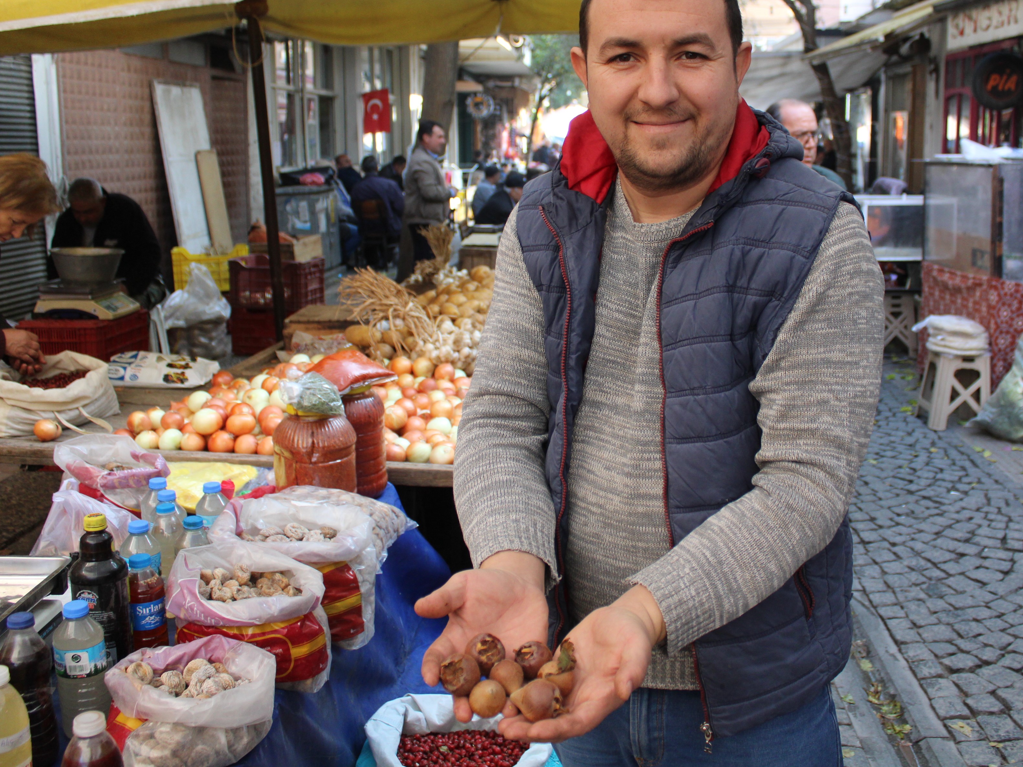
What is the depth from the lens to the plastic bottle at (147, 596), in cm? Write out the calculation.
Edges: (144, 553), (150, 647)
True size parallel to the image plane ≈ 21.8 cm
Size in the image = √((150 - 144)² + (647 - 553)²) = 94 px
Focal length ≈ 920 px
Depth = focal length × true size / size in the image = 920 × 21.8 / 94 = 213.4 cm
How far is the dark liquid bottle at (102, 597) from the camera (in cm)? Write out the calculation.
Edges: (96, 513), (106, 669)
True size parallel to the image plane ≈ 35.2 cm
Size in the image = √((106 - 96)² + (669 - 513)²) = 156 px
Depth = focal length × true size / size in the image = 920 × 35.2 / 156 = 207.6 cm
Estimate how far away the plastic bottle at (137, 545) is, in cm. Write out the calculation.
Edges: (130, 521), (158, 572)
True size parallel to the image plane ≈ 14.3 cm
Size in the image = √((158 - 130)² + (572 - 521)²) = 58 px
Depth = focal length × true size / size in the image = 920 × 14.3 / 58 = 226.8 cm
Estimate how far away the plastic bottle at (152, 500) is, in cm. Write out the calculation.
Edges: (159, 476), (144, 520)
True size parallel to the image plane ≈ 12.9 cm
Size in the image = √((159 - 144)² + (520 - 476)²) = 46 px
Depth = focal length × true size / size in the image = 920 × 12.9 / 46 = 258.0 cm
